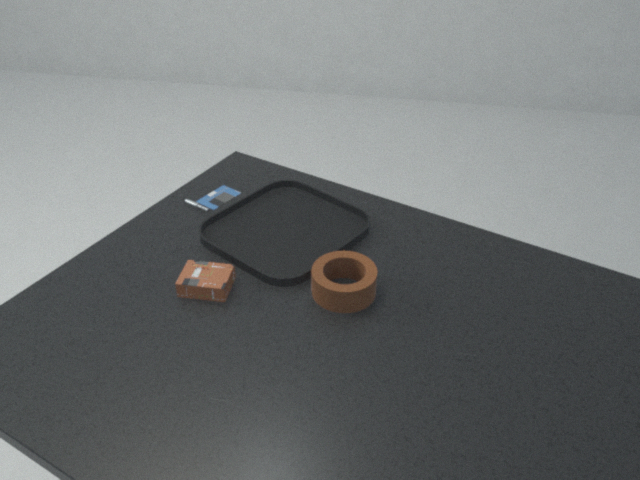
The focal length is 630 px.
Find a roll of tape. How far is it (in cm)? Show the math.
Pixel: (341, 293)
Endpoints: (312, 282), (376, 282)
Size in pixels = 376 - 312 = 64 px
Real size ≈ 11.0 cm
Distance = focal length × real size / size in pixels = 630 × 11.0 / 64 = 108.3 cm
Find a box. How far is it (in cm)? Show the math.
Pixel: (205, 281)
Endpoints: (179, 277), (232, 283)
Size in pixels = √((232 - 179)² + (283 - 277)²) = 53 px
Real size ≈ 9.5 cm
Distance = focal length × real size / size in pixels = 630 × 9.5 / 53 = 112.9 cm
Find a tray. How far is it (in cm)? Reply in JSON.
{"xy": [283, 231], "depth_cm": 127.9}
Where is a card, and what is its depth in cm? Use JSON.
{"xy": [218, 197], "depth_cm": 138.6}
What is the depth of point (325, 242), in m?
1.249
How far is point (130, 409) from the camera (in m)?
0.921
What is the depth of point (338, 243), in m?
1.246
